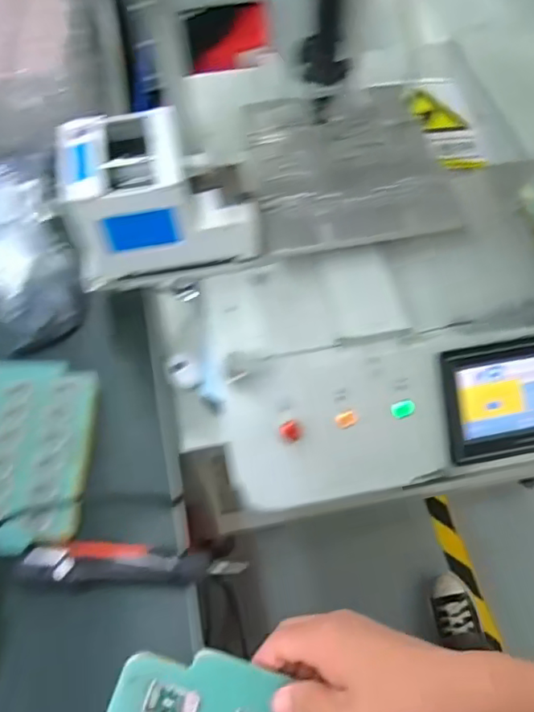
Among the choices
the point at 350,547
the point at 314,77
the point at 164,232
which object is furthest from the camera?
the point at 350,547

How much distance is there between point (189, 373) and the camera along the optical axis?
80.1 cm

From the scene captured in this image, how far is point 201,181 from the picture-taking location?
0.683m

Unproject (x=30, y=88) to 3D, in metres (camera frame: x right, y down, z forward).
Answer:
(-0.382, -0.431, 0.902)

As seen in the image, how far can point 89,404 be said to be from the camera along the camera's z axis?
0.705 metres

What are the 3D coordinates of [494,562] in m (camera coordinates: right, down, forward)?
(0.543, 0.493, 1.336)

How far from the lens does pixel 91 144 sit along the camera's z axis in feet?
2.037

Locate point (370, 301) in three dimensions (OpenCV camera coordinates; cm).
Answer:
(12.6, -6.6, 68.2)

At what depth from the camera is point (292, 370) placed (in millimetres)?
658

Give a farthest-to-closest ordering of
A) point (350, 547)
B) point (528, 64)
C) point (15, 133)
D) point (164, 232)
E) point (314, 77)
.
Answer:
point (350, 547), point (528, 64), point (15, 133), point (164, 232), point (314, 77)

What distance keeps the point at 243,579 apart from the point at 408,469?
708 mm

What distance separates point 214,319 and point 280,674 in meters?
0.425

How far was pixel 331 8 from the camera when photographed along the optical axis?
53.2 cm

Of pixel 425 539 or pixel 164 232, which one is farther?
pixel 425 539

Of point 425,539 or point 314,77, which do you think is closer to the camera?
point 314,77

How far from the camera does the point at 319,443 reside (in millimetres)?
659

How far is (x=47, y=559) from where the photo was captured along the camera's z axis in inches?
23.33

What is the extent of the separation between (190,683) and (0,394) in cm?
46.6

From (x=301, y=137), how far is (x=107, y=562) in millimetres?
578

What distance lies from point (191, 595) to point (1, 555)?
20.8 centimetres

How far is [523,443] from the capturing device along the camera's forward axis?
0.690m

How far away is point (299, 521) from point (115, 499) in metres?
0.697

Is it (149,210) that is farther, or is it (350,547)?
(350,547)
